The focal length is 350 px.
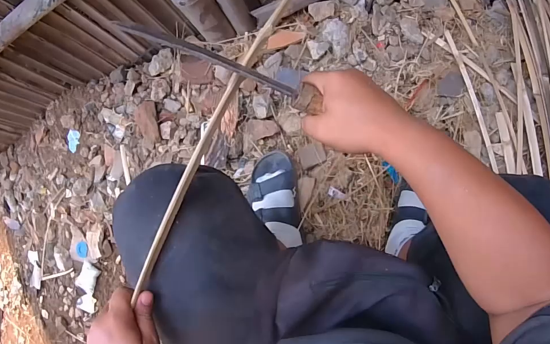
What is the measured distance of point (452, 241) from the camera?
0.30 metres

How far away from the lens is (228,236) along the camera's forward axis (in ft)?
1.31

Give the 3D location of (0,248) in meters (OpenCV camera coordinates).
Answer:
(-0.991, 0.242, 0.955)

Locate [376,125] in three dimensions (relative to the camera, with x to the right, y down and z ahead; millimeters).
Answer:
(97, -45, 327)

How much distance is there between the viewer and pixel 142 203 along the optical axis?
0.37 metres

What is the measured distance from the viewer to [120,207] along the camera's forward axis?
1.297 feet

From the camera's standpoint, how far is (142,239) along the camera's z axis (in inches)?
14.24

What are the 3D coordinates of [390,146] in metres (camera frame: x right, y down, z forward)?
(0.109, -0.026, 0.318)

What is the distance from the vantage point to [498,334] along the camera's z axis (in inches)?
9.95

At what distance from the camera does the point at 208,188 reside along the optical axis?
16.00 inches

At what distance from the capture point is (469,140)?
0.70 m

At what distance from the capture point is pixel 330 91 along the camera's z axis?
351 mm
